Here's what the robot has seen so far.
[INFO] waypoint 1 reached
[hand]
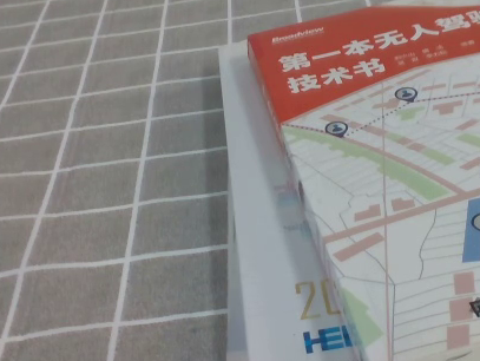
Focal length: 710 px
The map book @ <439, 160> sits 0.295 meters from the camera.
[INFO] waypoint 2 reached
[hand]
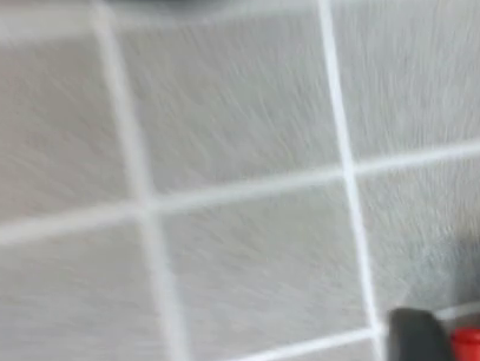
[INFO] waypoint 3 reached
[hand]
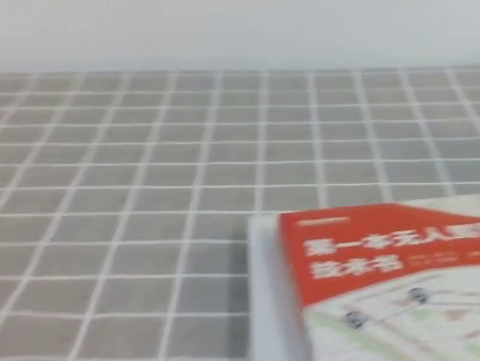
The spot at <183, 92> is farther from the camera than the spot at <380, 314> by 0.390 meters.
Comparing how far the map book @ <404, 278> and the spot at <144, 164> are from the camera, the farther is the spot at <144, 164>.
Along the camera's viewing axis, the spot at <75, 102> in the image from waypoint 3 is 0.745 meters out.
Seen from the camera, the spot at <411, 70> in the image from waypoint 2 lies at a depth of 0.176 meters.
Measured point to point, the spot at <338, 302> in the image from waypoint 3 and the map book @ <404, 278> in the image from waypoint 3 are 0.041 meters apart.
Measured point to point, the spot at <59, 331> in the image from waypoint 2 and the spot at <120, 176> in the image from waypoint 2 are 0.038 meters apart.
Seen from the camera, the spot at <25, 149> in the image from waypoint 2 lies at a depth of 0.160 meters.
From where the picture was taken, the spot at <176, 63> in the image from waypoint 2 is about 0.165 meters away.
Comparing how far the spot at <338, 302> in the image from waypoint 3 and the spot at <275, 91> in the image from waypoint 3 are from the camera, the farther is the spot at <275, 91> in the image from waypoint 3.
